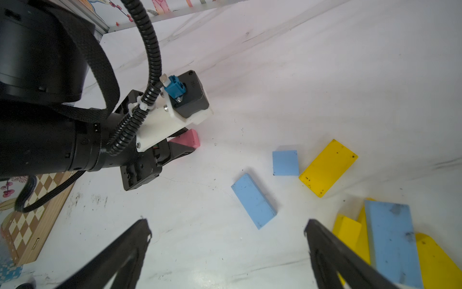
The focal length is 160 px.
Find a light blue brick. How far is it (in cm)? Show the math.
Location: (253, 200)
Edges: (243, 207), (263, 193)
Size in the image = sqrt((263 - 243)^2 + (207 - 193)^2) = 24 px
Actual size ≈ 3.1 cm
Depth = focal length * actual size / size in the image = 160 * 3.1 / 24 = 20.7 cm
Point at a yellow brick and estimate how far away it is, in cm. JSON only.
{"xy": [327, 167], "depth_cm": 18.7}
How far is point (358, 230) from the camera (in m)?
0.153
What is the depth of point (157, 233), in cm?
26.5
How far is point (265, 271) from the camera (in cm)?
19.7
